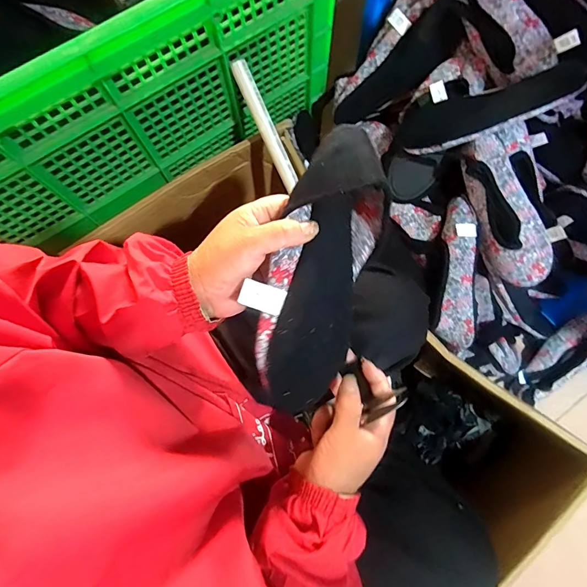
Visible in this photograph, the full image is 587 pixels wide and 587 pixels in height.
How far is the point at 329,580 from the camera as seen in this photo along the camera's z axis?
0.318 metres

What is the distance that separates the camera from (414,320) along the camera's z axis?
16.18 inches

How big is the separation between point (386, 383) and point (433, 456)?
0.462 meters

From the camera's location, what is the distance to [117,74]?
469mm

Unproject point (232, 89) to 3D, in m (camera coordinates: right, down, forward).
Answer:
(-0.095, -0.318, 0.593)

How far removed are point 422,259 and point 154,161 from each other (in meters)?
0.485

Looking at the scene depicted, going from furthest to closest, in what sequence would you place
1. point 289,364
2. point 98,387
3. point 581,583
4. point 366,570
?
1. point 581,583
2. point 366,570
3. point 289,364
4. point 98,387

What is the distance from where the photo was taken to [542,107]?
54.2cm

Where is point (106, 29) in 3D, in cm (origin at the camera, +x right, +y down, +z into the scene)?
(-20.0, -28.3, 40.9)

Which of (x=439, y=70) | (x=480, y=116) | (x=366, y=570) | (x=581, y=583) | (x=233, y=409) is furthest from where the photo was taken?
(x=581, y=583)

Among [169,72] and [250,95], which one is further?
[250,95]

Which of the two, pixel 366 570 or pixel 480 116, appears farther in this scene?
pixel 480 116

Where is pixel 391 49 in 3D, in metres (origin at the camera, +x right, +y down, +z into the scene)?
(0.166, -0.410, 0.633)

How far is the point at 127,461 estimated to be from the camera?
0.270 meters

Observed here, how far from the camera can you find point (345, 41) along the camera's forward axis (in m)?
1.235

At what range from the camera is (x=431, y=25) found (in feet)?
1.893

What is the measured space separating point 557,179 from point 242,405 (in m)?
0.721

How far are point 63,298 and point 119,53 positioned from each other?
0.304 metres

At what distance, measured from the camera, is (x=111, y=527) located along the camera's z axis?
229mm

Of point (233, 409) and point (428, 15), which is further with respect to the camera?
point (428, 15)

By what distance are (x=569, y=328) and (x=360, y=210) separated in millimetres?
694

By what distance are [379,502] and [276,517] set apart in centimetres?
26.6

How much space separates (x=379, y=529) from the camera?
1.668 feet
